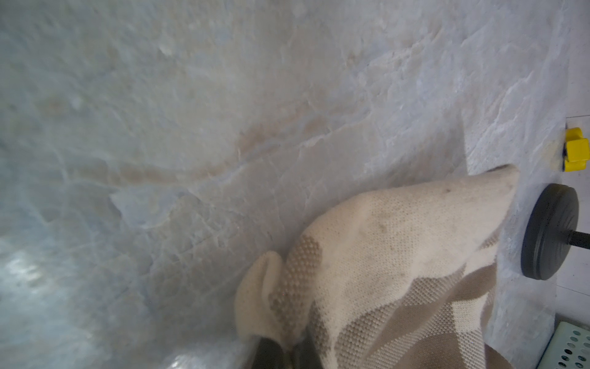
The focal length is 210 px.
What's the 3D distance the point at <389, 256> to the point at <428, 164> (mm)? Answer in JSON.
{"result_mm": 68}
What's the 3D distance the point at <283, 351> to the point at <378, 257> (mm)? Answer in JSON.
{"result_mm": 55}
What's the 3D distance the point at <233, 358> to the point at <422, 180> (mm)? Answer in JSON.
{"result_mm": 135}
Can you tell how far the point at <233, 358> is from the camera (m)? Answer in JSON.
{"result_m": 0.086}
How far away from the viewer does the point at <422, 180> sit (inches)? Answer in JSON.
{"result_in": 5.1}
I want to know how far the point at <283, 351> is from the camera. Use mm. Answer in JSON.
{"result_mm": 65}
